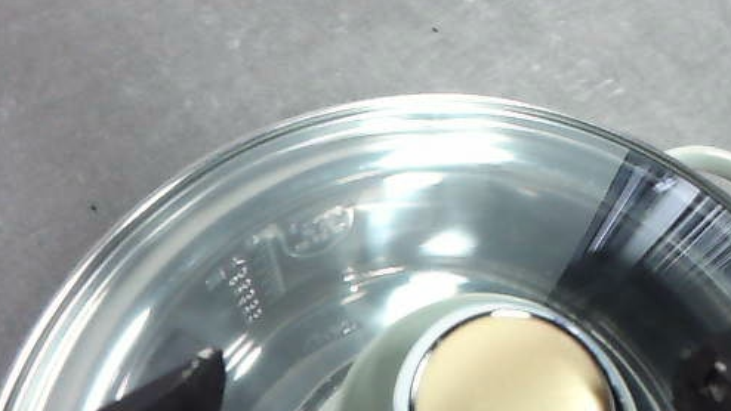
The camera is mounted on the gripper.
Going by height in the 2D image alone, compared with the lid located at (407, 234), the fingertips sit lower.
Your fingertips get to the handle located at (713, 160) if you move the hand 101 mm right, 7 mm up and 140 mm forward.
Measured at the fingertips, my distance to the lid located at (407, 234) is 114 mm.
